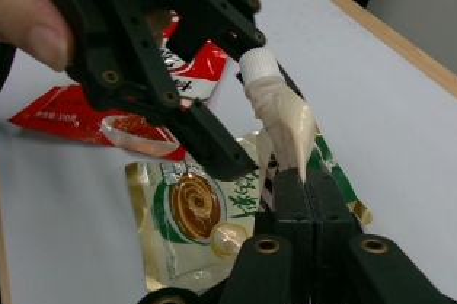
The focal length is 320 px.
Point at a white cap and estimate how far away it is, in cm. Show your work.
Location: (256, 61)
Opposite edges: (241, 69), (277, 63)
Apparent size = sqrt((277 - 241)^2 + (69 - 63)^2) = 36 px
Actual size: about 1.9 cm
Depth = focal length * actual size / apparent size = 320 * 1.9 / 36 = 16.9 cm
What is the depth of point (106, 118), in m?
0.289
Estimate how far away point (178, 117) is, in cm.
13.6
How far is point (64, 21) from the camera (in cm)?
12.2
